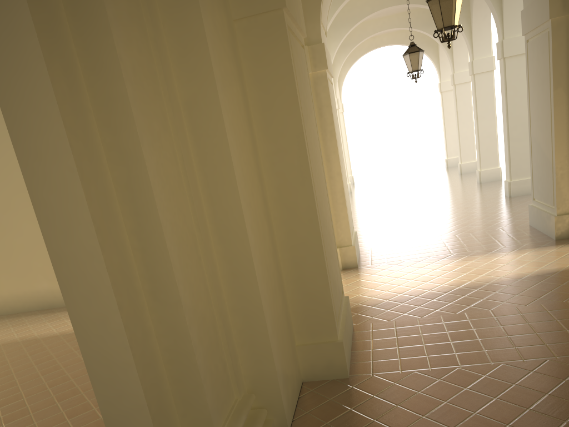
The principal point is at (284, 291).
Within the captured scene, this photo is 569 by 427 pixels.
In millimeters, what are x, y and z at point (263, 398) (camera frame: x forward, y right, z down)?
(4318, -185, 955)

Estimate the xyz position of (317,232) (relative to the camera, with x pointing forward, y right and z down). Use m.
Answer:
(4.79, 0.32, -0.58)

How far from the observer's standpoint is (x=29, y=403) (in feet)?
20.0

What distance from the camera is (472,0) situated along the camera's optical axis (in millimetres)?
15128

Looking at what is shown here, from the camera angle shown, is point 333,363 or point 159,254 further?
point 333,363

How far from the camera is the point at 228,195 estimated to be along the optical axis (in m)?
3.80

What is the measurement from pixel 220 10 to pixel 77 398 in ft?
15.0

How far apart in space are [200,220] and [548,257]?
6343mm

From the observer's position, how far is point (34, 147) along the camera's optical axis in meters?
2.76

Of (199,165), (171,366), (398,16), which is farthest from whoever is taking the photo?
(398,16)

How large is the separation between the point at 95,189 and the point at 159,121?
0.73m

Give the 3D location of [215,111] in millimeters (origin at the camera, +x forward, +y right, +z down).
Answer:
(3621, -511, -1336)

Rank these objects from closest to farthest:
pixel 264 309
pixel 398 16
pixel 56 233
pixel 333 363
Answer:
1. pixel 56 233
2. pixel 264 309
3. pixel 333 363
4. pixel 398 16

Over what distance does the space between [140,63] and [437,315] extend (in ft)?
15.4

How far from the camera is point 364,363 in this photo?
5.41m

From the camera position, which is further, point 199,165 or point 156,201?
point 199,165

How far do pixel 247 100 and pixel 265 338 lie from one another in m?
2.17

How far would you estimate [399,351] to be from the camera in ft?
18.2

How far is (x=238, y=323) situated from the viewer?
4129 millimetres

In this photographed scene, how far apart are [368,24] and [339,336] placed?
1837 cm

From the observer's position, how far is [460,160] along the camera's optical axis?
2050 cm

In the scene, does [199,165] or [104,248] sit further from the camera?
[199,165]

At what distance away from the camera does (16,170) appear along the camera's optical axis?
9.99 metres
